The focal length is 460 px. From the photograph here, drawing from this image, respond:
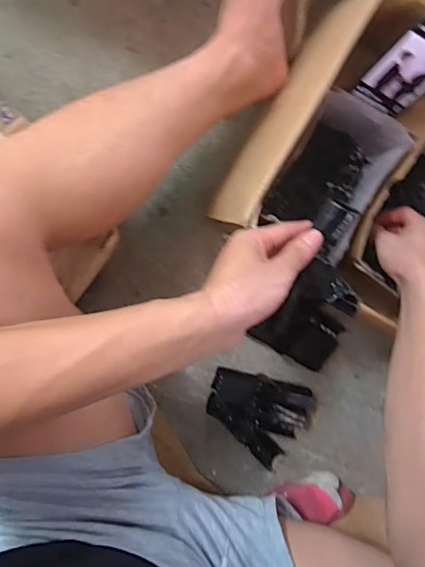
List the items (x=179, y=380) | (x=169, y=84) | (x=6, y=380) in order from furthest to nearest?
(x=179, y=380) > (x=169, y=84) > (x=6, y=380)

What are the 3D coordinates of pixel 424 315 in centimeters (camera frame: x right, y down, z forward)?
(21.2, 2.9, 49.2)

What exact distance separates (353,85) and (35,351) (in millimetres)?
482

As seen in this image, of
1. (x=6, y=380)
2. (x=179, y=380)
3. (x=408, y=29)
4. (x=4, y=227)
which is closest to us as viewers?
(x=6, y=380)

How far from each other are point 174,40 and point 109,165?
280 millimetres

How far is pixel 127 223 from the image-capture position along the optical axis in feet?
1.936

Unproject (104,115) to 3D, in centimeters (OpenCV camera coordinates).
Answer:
(-10.0, -15.6, 40.6)

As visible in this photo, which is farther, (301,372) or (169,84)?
(301,372)

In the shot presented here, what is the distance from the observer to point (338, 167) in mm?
605

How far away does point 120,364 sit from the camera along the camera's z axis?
0.338 meters

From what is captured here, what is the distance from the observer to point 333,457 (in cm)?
70.3

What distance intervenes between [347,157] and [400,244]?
0.143 metres

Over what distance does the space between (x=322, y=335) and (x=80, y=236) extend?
37.3 cm

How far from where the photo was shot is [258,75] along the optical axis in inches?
19.89

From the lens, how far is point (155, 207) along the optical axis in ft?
1.943

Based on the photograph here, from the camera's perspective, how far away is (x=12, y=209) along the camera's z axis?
1.131 ft

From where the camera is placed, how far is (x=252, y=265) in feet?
1.253

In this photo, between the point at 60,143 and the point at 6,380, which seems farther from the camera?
the point at 60,143

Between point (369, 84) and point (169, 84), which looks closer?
point (169, 84)

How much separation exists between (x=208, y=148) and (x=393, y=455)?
0.395 meters

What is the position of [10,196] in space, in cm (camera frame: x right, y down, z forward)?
(-15.7, -6.8, 34.4)

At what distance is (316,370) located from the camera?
65.0 cm

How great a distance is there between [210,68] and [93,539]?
0.463 meters
